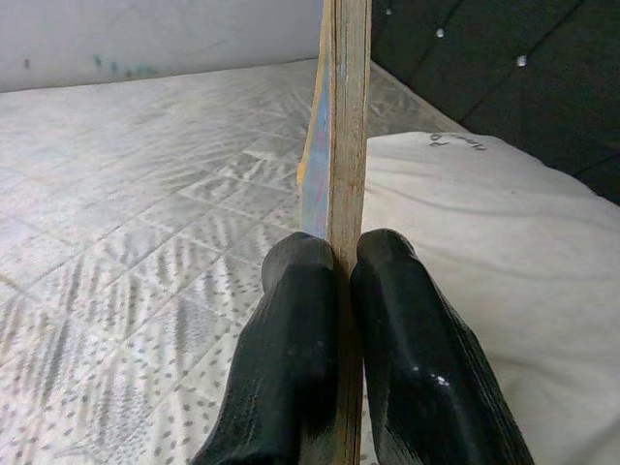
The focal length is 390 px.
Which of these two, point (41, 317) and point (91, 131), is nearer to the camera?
point (41, 317)

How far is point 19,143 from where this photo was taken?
34.58 inches

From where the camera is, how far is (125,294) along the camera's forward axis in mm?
532

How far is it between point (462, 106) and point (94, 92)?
38.78 inches

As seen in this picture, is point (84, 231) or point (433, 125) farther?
point (433, 125)

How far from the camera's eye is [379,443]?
73mm

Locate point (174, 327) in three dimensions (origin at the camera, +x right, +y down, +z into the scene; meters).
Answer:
(-0.171, 0.123, 0.489)

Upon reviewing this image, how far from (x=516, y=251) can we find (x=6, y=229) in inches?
29.62

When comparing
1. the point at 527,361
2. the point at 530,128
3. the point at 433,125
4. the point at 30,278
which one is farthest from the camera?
the point at 433,125

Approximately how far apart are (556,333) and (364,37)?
314 millimetres

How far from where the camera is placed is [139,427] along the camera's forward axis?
15.61 inches

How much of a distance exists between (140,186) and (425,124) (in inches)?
24.88

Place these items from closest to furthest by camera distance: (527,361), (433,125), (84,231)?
(527,361), (84,231), (433,125)

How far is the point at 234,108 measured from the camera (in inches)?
39.18

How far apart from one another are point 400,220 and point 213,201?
0.370 m

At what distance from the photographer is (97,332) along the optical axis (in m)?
0.485

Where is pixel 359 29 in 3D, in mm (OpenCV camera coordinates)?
(11, -45, 89)

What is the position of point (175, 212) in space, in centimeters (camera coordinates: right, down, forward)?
(-23.3, -2.9, 67.2)

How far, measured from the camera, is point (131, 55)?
45.37 inches

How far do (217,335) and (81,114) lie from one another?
31.72 inches

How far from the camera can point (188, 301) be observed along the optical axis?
520mm

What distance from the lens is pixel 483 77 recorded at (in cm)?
80.2
